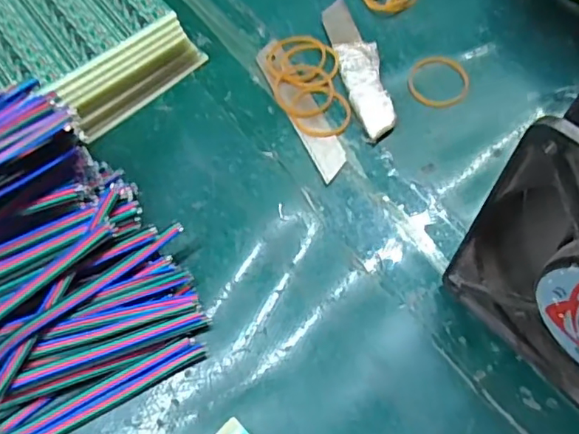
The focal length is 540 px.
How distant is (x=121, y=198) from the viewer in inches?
9.34

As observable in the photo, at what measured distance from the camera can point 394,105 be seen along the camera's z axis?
0.958 ft

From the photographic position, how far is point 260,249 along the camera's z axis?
257 mm

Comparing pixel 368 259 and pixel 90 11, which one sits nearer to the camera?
pixel 368 259

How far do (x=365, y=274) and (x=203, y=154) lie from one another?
106 mm

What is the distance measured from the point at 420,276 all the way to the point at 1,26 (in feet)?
0.85

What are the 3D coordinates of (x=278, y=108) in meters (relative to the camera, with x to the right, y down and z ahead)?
(-0.006, -0.059, 0.294)

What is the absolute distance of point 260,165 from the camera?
0.908ft

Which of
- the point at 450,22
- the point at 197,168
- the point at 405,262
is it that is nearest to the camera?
the point at 405,262

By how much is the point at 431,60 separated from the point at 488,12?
5.1 centimetres

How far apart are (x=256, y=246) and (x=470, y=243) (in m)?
0.10

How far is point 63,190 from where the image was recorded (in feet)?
0.76

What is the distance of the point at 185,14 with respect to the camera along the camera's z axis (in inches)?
13.02

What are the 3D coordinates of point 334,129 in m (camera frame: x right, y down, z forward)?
(0.024, -0.046, 0.286)

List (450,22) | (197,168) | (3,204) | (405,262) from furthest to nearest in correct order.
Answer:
(450,22) → (197,168) → (405,262) → (3,204)

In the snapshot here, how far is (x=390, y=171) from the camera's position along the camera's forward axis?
274 mm

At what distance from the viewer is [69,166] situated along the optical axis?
230mm

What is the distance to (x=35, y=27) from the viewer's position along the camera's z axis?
0.29m

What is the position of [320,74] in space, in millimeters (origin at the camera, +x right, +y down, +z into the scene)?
(17, -80, 301)

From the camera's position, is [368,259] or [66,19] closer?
[368,259]

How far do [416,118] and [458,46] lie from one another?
5.6 centimetres

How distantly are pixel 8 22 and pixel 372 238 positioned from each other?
0.23 metres
